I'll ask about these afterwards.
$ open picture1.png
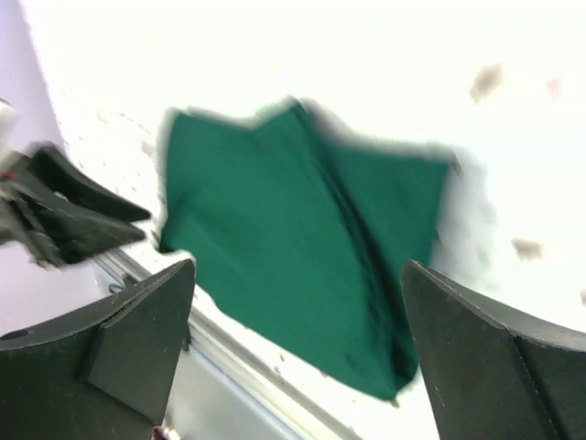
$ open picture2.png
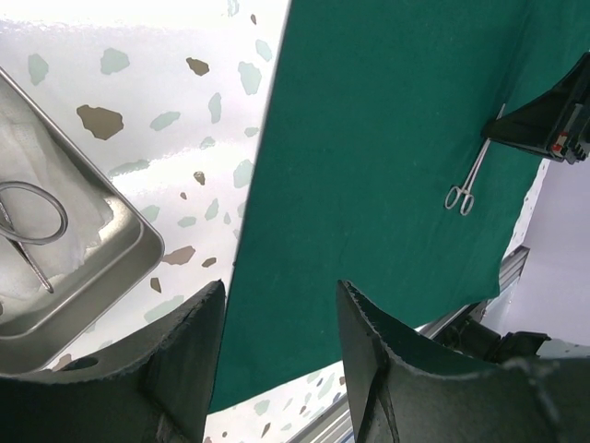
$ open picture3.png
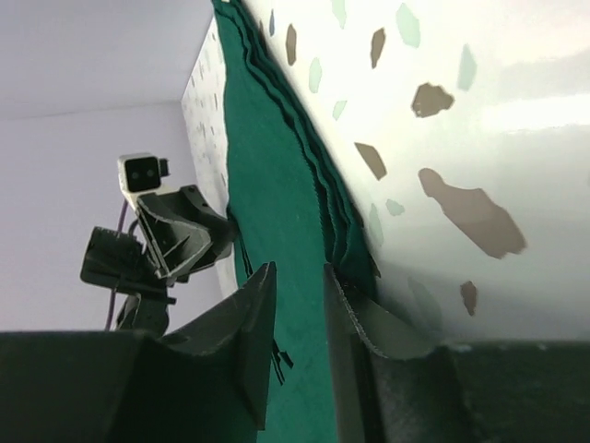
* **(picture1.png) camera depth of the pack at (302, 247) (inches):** 10.8
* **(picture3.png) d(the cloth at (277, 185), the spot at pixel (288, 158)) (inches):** 1.2
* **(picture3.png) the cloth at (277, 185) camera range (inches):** 7.8
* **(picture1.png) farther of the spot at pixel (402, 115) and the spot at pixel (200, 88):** spot at pixel (200, 88)
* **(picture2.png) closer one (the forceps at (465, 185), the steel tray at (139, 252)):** steel tray
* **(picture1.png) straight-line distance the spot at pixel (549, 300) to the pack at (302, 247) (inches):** 6.4
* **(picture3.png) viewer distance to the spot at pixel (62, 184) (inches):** 28.1
